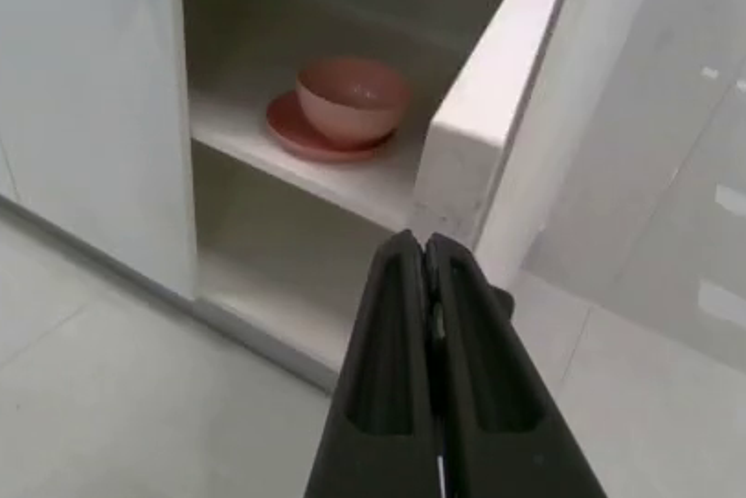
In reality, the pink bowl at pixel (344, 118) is 13 centimeters wide.
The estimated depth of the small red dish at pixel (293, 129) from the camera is 75 centimeters.
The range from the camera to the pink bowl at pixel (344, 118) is 71 centimeters.
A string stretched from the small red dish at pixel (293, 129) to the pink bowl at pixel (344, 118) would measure 8 centimeters.
